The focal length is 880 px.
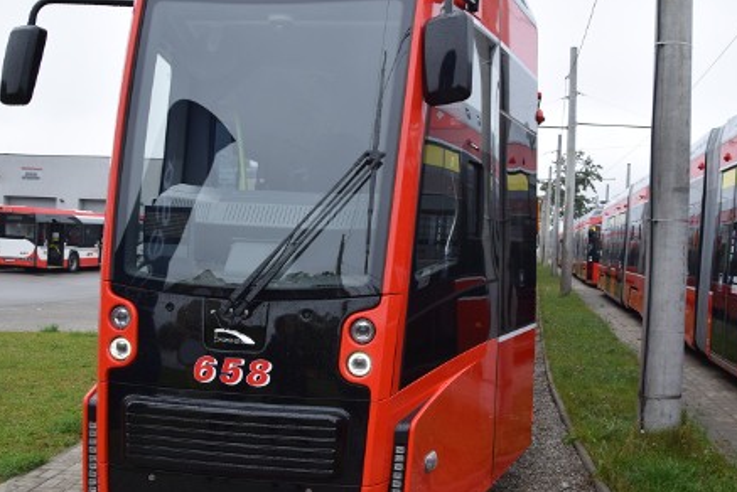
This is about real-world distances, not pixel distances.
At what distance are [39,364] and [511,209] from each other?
8.19m

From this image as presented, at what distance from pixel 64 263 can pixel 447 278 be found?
39647 mm

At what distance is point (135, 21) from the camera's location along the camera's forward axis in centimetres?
430

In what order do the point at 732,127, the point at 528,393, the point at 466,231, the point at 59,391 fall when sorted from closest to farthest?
the point at 466,231
the point at 528,393
the point at 59,391
the point at 732,127

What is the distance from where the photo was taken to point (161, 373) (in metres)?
3.93

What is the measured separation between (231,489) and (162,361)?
2.07 feet

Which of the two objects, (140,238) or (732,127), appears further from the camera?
(732,127)

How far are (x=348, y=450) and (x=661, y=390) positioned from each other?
13.9ft

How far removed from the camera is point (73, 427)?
7.85 metres

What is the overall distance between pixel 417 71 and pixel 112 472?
2.24 m

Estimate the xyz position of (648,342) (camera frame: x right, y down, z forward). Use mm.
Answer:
(2348, 814, 7299)

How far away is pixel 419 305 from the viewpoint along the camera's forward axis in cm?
401

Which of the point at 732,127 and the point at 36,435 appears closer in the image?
the point at 36,435

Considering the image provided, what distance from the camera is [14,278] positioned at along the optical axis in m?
35.8

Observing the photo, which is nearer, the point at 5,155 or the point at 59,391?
the point at 59,391

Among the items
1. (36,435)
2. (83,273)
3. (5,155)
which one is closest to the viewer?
(36,435)

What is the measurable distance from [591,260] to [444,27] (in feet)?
123

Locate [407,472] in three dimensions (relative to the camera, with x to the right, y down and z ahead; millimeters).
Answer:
(168, 974, 3800)

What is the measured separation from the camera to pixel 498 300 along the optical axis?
17.2 feet

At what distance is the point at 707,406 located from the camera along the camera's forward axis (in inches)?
389

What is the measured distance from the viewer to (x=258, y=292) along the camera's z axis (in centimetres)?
382

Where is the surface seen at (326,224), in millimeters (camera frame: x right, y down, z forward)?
(-182, -92, 3867)

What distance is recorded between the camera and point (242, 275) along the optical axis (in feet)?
12.7
